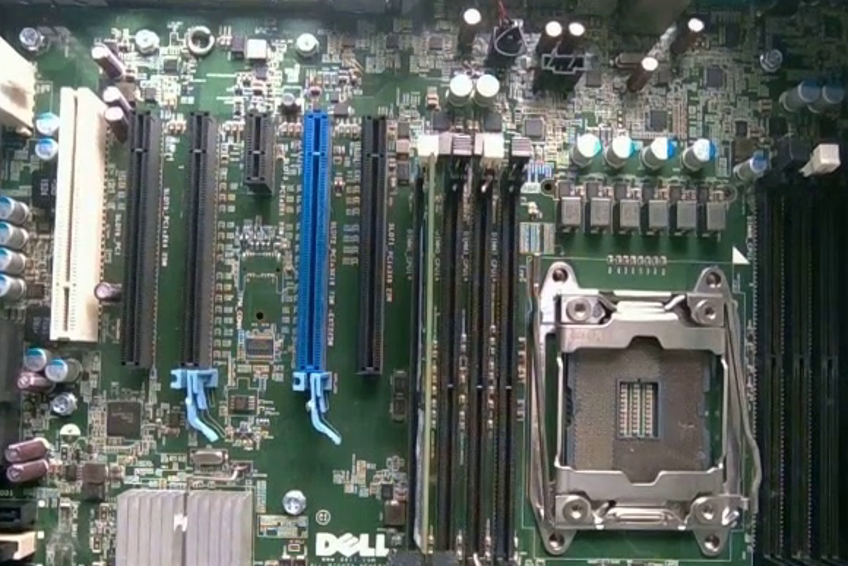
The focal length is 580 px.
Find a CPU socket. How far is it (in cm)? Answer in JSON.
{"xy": [641, 408], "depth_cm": 20.6}
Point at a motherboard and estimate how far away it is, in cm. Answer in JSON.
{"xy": [268, 476], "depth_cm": 20.5}
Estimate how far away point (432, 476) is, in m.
0.203
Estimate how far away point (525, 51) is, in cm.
21.0
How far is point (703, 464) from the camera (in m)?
0.205
